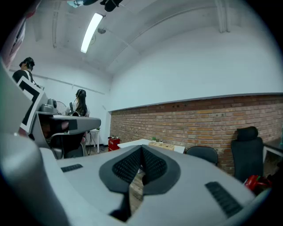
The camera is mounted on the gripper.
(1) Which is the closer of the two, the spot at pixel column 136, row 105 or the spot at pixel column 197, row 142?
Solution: spot at pixel column 197, row 142
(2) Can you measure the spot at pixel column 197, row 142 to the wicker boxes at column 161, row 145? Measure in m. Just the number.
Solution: 0.52
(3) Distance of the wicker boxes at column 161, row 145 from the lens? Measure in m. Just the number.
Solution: 0.77
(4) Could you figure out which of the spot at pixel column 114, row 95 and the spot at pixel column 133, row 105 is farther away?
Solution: spot at pixel column 114, row 95
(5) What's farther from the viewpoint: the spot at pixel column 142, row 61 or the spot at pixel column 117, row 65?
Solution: spot at pixel column 117, row 65
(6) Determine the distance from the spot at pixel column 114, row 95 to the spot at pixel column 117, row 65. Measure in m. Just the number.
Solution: 1.21
